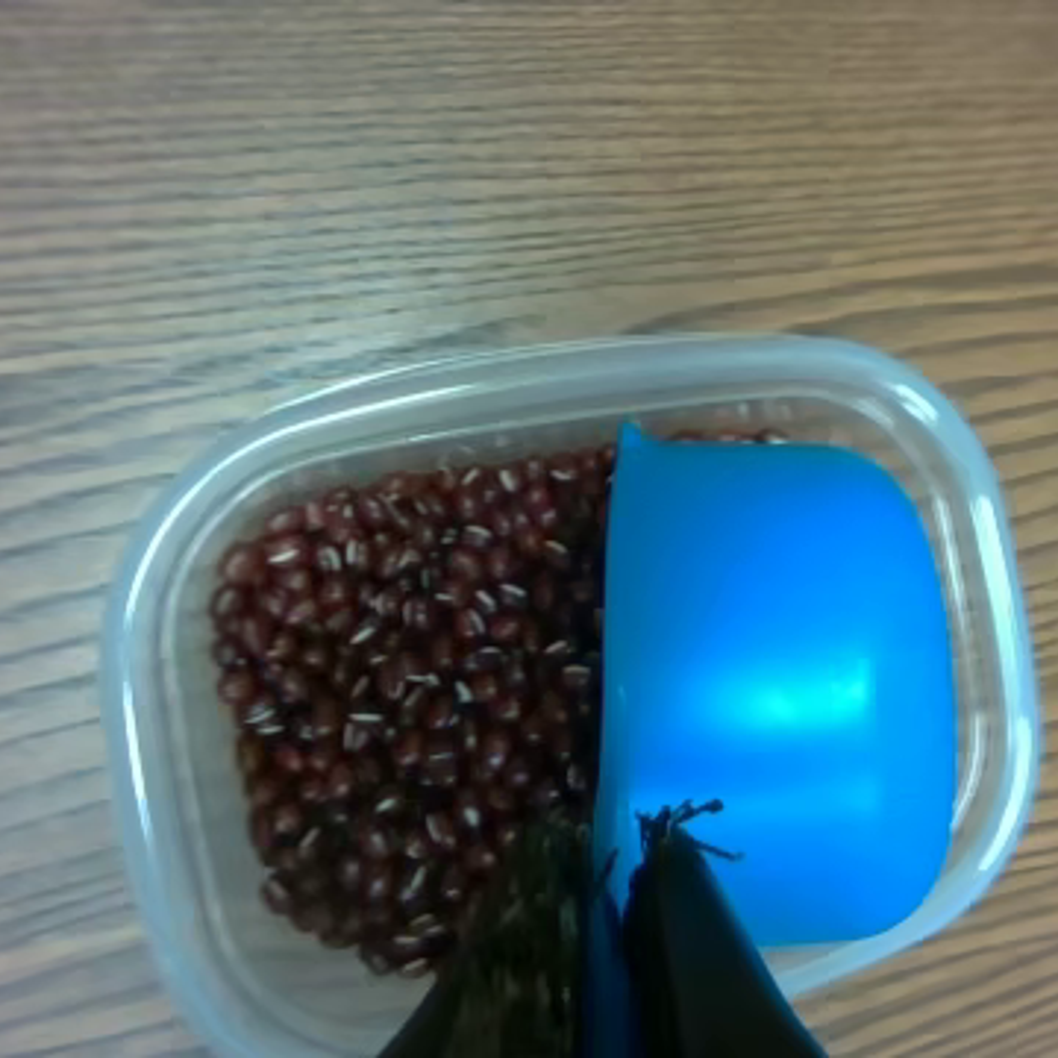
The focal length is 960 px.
how long is the small blue scoop
7 centimeters
Which is nearest the camera out of the bowl at (277, 997) and the small blue scoop?
The small blue scoop
Roughly how far is the small blue scoop at (774, 636) from the bowl at (277, 997) in the actual scene?
10 centimeters
